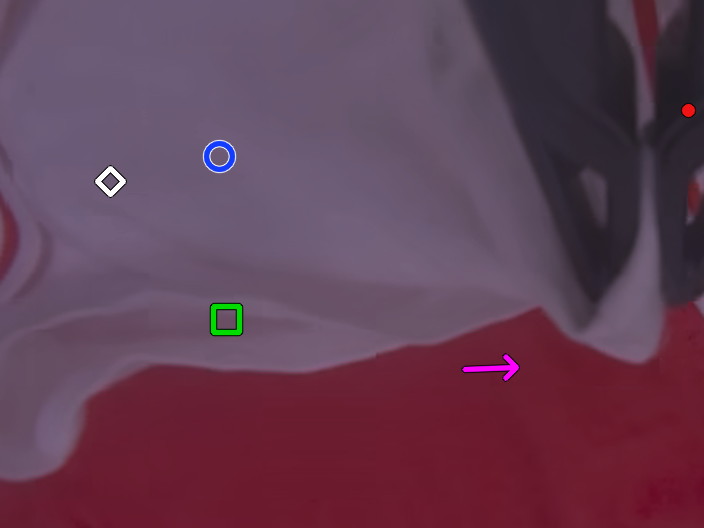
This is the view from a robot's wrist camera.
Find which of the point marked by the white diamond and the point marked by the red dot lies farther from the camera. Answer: point marked by the white diamond
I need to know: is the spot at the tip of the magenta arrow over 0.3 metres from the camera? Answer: no
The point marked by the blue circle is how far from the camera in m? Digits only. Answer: 0.172
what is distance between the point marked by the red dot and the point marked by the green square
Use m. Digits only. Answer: 0.130
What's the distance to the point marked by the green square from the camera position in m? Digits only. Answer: 0.187
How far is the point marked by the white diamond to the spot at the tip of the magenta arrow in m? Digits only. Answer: 0.086
